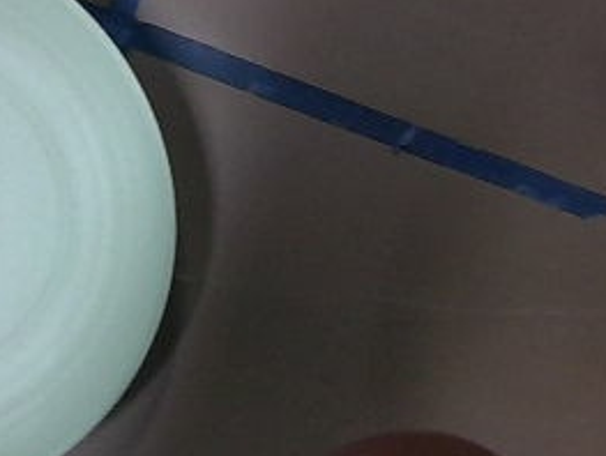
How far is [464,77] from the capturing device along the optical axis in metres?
0.37

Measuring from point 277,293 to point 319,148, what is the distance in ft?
0.18

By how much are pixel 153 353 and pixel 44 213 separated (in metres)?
0.06

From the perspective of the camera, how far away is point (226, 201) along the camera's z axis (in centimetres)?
37.8

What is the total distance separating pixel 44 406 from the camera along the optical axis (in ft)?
1.22

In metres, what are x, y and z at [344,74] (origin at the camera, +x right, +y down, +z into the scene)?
(0.015, -0.054, 0.373)

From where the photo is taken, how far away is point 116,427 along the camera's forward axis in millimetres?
389

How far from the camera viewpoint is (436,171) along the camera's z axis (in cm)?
37.8

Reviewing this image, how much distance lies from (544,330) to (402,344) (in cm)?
5.2

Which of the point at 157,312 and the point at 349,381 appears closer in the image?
the point at 157,312

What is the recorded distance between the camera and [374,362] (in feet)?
1.27

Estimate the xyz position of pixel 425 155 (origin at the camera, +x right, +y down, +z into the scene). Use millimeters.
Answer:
(43, -26, 377)

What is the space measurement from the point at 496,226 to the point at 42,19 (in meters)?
0.17

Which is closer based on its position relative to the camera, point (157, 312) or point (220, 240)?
point (157, 312)

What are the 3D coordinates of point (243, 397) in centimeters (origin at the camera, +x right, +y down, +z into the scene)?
(-2.2, 6.1, 38.9)

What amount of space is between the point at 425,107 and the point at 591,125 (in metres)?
0.06

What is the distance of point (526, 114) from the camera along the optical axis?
0.38 meters

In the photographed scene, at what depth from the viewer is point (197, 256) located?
381 millimetres

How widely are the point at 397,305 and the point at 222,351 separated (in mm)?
65

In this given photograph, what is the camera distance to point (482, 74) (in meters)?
0.37
